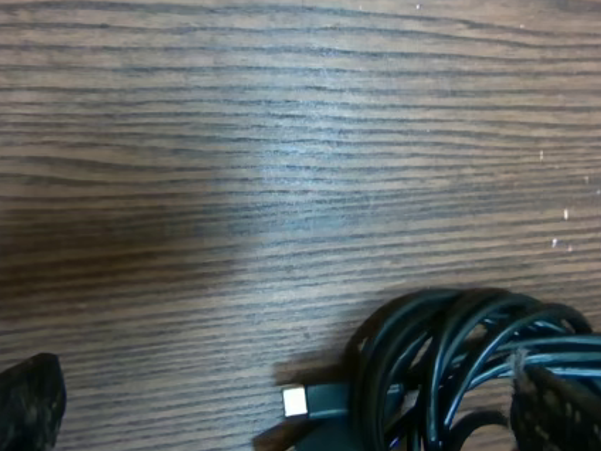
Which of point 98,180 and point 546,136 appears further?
point 546,136

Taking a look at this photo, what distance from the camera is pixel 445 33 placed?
5.81 inches

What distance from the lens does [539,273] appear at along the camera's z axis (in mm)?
160

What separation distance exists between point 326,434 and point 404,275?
2.15 inches

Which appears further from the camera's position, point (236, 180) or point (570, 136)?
point (570, 136)

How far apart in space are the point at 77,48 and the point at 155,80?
0.022m

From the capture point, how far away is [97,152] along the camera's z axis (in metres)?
0.129

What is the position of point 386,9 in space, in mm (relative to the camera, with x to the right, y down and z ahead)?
(27, -68, 143)

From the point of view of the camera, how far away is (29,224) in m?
0.127

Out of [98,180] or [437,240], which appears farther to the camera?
[437,240]

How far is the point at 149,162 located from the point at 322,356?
7.9cm

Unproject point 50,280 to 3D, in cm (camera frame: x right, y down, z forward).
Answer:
(-7.1, 1.5, 12.9)

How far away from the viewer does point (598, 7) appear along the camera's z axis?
0.519ft

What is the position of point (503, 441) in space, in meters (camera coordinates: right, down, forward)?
(0.071, 0.076, 0.161)

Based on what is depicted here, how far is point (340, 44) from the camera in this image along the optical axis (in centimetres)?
14.1

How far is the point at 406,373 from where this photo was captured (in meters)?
0.141

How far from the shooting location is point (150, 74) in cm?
13.0

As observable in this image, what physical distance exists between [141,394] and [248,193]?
68mm

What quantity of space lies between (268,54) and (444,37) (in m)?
0.058

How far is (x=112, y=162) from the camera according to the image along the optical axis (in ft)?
0.426

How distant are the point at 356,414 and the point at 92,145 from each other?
0.109 meters
